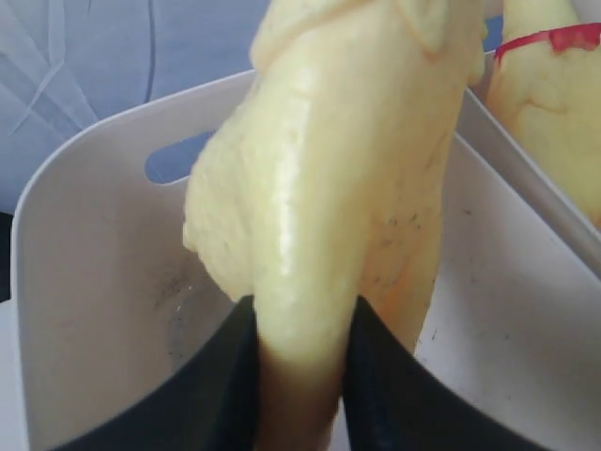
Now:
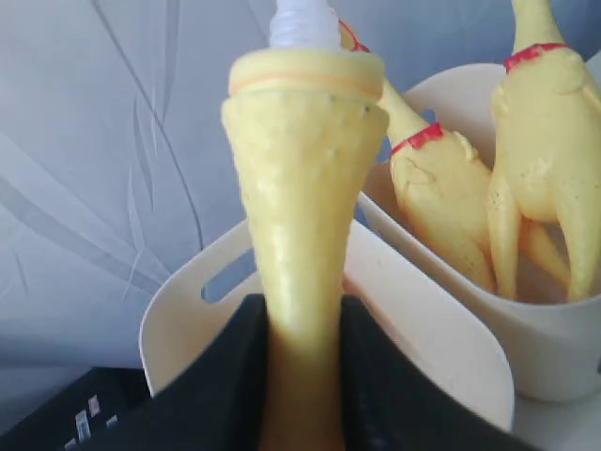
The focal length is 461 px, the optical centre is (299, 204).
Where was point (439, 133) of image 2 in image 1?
[596, 41]
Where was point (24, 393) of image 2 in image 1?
out of view
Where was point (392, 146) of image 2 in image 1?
[513, 35]
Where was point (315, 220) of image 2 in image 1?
moved
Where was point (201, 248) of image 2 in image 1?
[149, 95]
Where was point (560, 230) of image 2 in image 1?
out of view
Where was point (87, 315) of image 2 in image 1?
out of view
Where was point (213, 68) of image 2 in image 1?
out of view
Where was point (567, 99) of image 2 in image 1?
out of view
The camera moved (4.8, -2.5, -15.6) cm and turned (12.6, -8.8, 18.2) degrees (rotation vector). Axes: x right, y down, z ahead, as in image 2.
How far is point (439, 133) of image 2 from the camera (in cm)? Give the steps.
Same point in image 1: (596, 41)
Lens distortion: small
With the camera's turn undone = (596, 41) rotated by (-12.6, 8.8, -18.2) degrees = (623, 40)
Disparity in x = 623 − 439 = 184 px
Pixels from centre = 623 − 299 = 324 px
Depth = (focal length × move right − pixels from centre × move ahead) / disparity = (461 × 4.8 − 324 × (-15.6)) / 184 = (2212.8 − (-5054.4)) / 184 = 7267.2 / 184 = 39.5 cm
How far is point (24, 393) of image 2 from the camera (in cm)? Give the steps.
Same point in image 1: out of view, so can't triangulate
Estimated depth ≈ 73.7 cm
